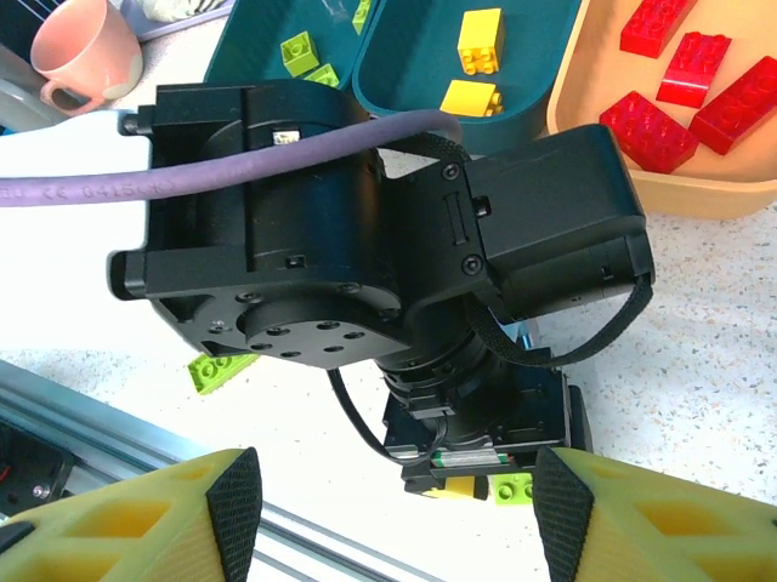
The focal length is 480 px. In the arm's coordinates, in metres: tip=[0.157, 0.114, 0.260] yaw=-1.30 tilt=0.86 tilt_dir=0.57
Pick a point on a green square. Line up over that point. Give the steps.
Green square: at (514, 490)
Going straight down, the gripper lands at: (499, 470)
Offset right in the image: about -0.002 m
Offset up in the image: about -0.011 m
Image right, in the arm's axes = (cos(yaw), sin(yaw)) = (cos(-1.30), sin(-1.30)) = (0.267, -0.964)
Image up, in the arm's axes = (-sin(yaw), cos(yaw)) = (0.964, 0.267)
Move = offset right * image right + offset up * image up = -0.002 * (0.267, -0.964) + (-0.011) * (0.964, 0.267) = (-0.011, -0.001) m
Target = tip + move = (0.157, 0.114) + (-0.011, -0.001) = (0.146, 0.113) m
Length of the move = sqrt((-0.011)^2 + (-0.001)^2) = 0.011 m
Lined up before the move (within 0.02 m)? 0.011 < 0.02, so yes
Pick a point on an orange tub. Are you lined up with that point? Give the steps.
Orange tub: at (735, 184)
Going straight down, the gripper lands at: (499, 470)
Offset right in the image: about 0.140 m
Offset up in the image: about 0.151 m
Image right, in the arm's axes = (cos(yaw), sin(yaw)) = (cos(-1.30), sin(-1.30)) = (0.267, -0.964)
Image up, in the arm's axes = (-sin(yaw), cos(yaw)) = (0.964, 0.267)
Move = offset right * image right + offset up * image up = 0.140 * (0.267, -0.964) + 0.151 * (0.964, 0.267) = (0.183, -0.095) m
Target = tip + move = (0.157, 0.114) + (0.183, -0.095) = (0.340, 0.019) m
Length of the move = sqrt(0.183^2 + (-0.095)^2) = 0.206 m
Lined up (within 0.02 m)? 0.206 >= 0.02, so no
